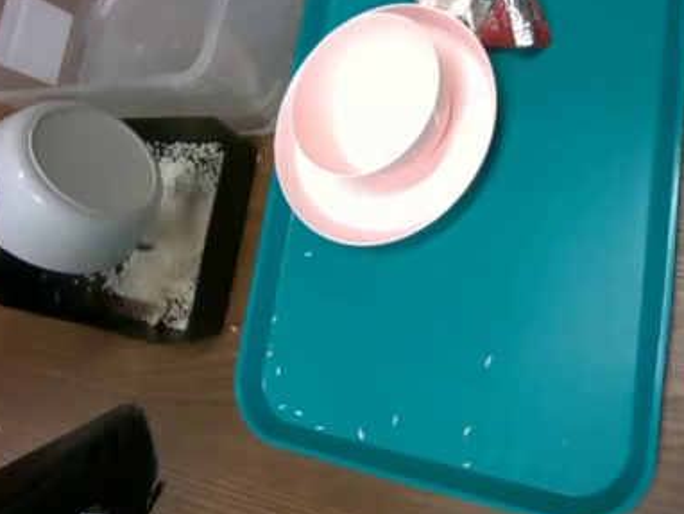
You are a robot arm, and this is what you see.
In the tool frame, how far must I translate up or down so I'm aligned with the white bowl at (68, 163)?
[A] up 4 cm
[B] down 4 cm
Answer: B
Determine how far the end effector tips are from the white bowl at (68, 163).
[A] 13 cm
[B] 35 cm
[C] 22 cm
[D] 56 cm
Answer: B
